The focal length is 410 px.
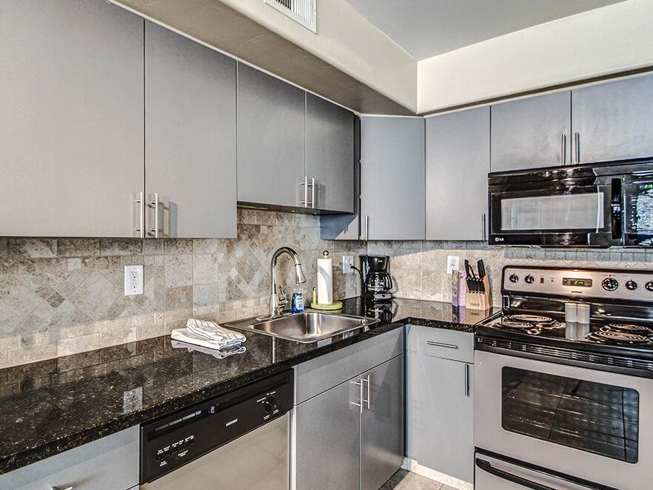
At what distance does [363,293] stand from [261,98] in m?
1.70

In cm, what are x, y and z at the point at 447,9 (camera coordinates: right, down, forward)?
(60, -119, 205)

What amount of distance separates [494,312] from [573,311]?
0.46 m

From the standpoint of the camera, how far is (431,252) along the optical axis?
2955mm

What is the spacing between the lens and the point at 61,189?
1174mm

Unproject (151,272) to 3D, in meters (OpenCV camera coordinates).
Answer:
(-0.77, 0.12, 1.74)

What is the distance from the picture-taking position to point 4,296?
1304 mm

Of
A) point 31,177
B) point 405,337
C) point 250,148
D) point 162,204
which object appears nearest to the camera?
point 31,177

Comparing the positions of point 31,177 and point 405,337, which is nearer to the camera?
point 31,177

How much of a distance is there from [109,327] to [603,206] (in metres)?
2.37

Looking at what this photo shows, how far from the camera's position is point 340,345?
70.6 inches

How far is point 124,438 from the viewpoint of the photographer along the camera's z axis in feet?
3.37

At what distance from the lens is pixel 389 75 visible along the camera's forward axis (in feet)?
7.64

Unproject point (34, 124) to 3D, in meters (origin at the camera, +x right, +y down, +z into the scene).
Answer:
(-0.84, -0.35, 1.11)

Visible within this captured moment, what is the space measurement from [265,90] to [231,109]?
0.85 ft

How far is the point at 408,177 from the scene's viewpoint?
2673 millimetres

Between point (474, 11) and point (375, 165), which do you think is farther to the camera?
point (375, 165)

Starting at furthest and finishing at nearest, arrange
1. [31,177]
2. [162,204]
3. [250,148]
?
[250,148], [162,204], [31,177]

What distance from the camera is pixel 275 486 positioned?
1529 mm

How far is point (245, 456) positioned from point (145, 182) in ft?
3.28

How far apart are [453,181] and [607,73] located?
0.91 m

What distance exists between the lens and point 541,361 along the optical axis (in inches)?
77.0

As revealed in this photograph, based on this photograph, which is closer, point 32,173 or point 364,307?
point 32,173
